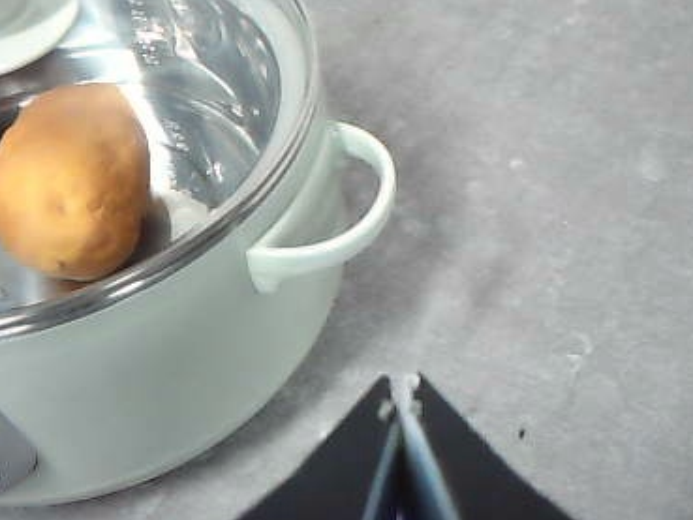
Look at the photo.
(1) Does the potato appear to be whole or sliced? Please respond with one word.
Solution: Whole
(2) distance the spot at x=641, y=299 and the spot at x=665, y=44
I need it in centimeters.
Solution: ~20.9cm
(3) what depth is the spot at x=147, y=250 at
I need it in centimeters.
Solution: ~39.1cm
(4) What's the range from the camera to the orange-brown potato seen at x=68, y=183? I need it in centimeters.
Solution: ~34.7cm
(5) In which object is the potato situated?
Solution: In the pot
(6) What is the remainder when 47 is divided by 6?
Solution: Five
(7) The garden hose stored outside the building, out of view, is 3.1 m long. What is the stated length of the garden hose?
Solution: 3.1 m
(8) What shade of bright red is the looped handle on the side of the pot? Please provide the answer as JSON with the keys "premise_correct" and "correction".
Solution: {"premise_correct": false, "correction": "The handle is not bright red; it is a pale, whitish green."}
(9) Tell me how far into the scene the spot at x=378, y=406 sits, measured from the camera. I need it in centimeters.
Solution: ~11.7cm
